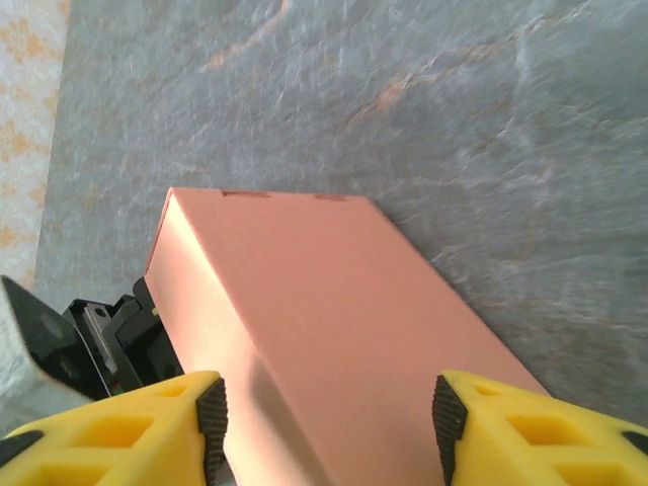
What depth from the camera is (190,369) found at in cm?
12.1

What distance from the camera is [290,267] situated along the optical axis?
0.402 ft

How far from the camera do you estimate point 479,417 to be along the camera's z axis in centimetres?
6.9

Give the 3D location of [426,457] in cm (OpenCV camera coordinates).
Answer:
(2.3, 5.2, 9.3)

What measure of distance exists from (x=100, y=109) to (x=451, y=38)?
1.344ft

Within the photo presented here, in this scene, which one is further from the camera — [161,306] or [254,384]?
[161,306]

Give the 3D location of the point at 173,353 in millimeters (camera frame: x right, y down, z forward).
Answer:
(-61, 45, 155)

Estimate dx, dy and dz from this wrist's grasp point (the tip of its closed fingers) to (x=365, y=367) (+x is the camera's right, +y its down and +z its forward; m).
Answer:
(0.010, -0.001, 0.013)

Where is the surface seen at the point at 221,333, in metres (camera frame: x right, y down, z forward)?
(-0.029, 0.025, 0.106)

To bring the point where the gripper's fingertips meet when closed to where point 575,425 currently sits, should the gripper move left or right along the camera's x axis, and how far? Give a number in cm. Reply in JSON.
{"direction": "right", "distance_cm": 4.1}

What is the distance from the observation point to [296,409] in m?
0.087

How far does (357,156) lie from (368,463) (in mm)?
154

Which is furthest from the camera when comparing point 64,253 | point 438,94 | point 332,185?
point 64,253

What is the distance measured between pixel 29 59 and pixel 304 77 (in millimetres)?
555

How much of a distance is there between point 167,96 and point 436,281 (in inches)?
11.58

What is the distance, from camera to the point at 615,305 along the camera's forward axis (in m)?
0.135

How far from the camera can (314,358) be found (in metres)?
0.100

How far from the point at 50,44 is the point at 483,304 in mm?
708

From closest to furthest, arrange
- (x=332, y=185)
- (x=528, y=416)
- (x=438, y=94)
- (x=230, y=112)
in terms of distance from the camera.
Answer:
1. (x=528, y=416)
2. (x=438, y=94)
3. (x=332, y=185)
4. (x=230, y=112)

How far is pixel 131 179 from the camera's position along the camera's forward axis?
37.9cm

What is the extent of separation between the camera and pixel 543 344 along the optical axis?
0.486ft

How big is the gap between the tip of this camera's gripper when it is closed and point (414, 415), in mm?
25

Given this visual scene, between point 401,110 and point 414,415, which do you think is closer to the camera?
point 414,415

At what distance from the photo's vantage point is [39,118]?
0.586 m

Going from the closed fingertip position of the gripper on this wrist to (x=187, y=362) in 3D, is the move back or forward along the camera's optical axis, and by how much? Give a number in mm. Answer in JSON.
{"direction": "forward", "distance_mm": 29}

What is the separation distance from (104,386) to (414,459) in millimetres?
127

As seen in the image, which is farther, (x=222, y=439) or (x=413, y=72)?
(x=413, y=72)
